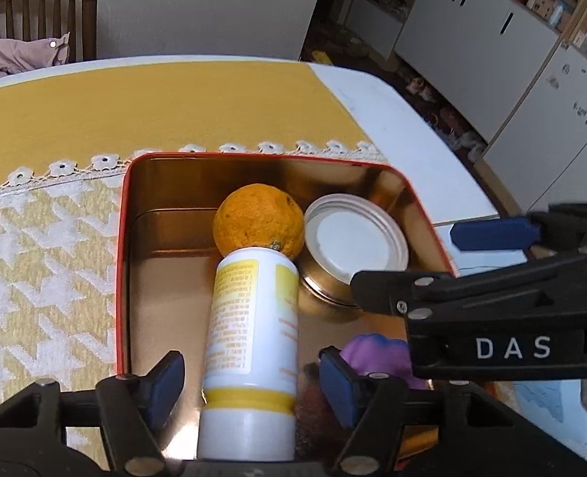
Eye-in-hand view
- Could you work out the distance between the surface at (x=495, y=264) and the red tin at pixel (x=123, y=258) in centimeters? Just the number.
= 33.3
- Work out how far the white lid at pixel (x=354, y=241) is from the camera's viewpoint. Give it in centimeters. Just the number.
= 24.6
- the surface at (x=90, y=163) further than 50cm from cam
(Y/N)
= N
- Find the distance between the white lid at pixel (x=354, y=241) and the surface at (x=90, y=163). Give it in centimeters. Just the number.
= 21.0
